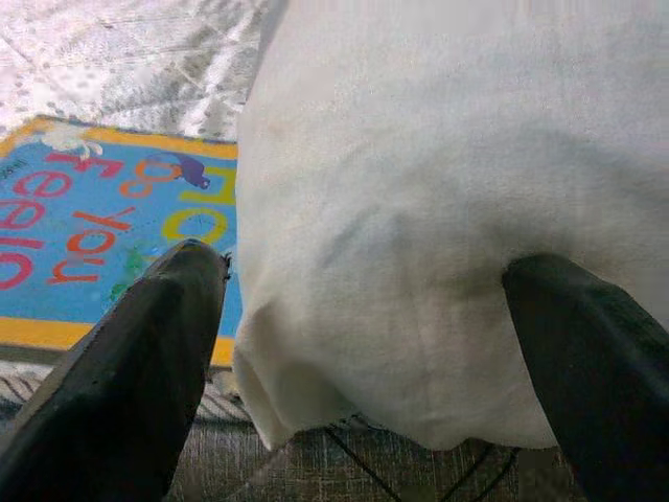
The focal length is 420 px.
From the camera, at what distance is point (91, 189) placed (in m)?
0.23

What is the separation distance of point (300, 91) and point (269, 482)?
0.428 ft

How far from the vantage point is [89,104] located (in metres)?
0.31

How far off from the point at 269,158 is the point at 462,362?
0.260 ft

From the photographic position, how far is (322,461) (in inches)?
5.93

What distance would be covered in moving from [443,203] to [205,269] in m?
0.05

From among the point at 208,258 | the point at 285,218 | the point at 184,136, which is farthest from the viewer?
the point at 184,136

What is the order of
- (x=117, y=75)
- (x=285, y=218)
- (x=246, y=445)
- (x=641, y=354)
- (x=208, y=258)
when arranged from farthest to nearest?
(x=117, y=75)
(x=246, y=445)
(x=285, y=218)
(x=208, y=258)
(x=641, y=354)

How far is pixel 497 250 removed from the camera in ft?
0.31

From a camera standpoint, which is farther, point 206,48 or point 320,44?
point 206,48

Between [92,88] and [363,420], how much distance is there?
32.6cm

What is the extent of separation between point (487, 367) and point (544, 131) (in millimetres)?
55

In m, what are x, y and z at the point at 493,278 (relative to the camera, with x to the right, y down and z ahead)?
(0.038, 0.007, 0.099)

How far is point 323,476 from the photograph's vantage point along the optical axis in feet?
0.49

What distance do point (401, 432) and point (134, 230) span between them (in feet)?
0.52

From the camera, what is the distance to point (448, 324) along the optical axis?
0.10 meters

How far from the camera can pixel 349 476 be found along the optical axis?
0.497 ft

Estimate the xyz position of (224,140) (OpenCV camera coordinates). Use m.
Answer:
(-0.075, -0.074, 0.295)

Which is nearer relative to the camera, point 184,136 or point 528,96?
point 528,96

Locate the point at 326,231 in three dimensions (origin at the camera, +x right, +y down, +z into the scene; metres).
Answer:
(-0.001, -0.004, 0.103)

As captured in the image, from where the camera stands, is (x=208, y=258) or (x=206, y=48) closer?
(x=208, y=258)

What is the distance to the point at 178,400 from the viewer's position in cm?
7.4

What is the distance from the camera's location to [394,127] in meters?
0.10
